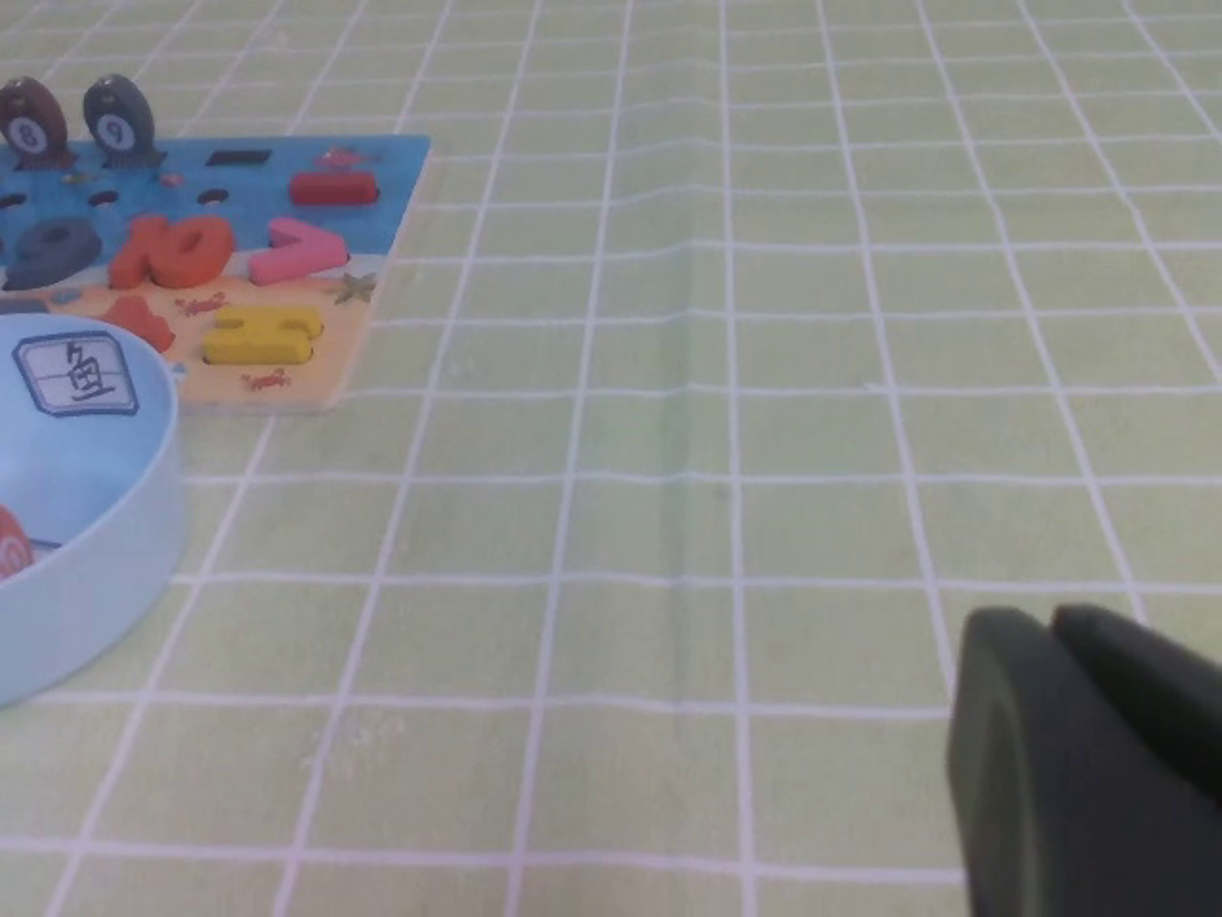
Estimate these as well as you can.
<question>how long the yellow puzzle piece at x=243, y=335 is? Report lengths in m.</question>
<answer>0.035</answer>
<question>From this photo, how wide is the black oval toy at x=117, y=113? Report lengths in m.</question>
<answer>0.028</answer>
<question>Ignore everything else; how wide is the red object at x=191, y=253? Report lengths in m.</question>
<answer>0.039</answer>
